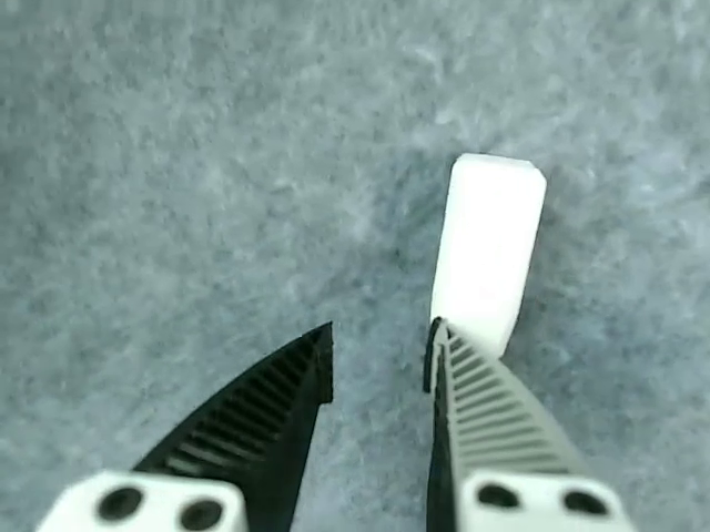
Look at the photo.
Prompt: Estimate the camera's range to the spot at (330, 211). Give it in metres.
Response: 0.142 metres

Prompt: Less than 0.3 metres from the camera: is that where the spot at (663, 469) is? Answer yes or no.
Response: yes

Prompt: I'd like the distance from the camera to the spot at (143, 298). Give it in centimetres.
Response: 15.5 centimetres

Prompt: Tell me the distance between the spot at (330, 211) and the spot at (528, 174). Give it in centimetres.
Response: 5.4 centimetres

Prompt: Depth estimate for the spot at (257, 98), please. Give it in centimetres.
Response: 13.5 centimetres

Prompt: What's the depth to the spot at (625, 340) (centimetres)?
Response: 14.7 centimetres

